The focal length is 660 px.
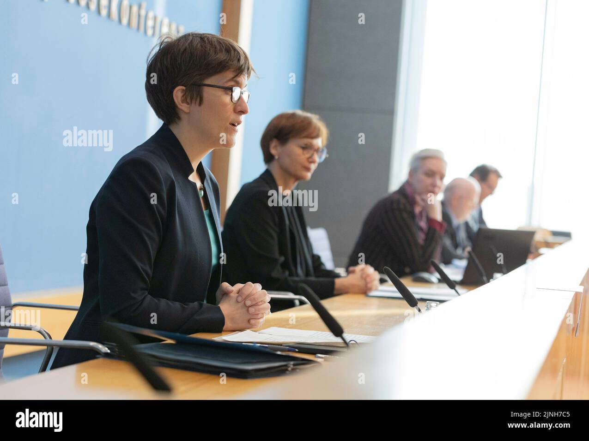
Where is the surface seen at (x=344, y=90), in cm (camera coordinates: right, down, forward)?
(52, -134, 682)

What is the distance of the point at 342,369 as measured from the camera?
63 cm

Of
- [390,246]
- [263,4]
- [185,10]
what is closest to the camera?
[390,246]

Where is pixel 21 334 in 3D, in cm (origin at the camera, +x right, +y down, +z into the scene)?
(-115, 48, 277)

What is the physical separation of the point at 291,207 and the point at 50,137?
124 centimetres

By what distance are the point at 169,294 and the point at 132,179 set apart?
0.30 meters

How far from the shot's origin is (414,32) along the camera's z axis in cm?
681

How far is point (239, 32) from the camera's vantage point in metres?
5.05

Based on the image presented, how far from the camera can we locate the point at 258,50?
5.61m

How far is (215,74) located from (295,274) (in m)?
1.18

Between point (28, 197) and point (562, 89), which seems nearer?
point (28, 197)

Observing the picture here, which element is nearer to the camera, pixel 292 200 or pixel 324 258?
pixel 292 200

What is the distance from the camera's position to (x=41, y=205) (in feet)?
10.3

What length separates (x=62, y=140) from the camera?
3.23 meters

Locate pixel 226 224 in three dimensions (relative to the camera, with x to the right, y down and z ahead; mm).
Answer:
(-268, 16, 2605)

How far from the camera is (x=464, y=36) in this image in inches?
266

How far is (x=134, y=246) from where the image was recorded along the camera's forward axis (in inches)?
59.7

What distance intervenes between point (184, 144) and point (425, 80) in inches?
214

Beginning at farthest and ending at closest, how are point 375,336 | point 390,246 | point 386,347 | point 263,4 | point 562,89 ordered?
point 562,89
point 263,4
point 390,246
point 375,336
point 386,347

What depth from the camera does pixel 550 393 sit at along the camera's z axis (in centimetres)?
104

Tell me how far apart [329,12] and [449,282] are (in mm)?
5334

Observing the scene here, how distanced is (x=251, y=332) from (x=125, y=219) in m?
0.41

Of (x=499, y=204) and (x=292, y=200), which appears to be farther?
(x=499, y=204)
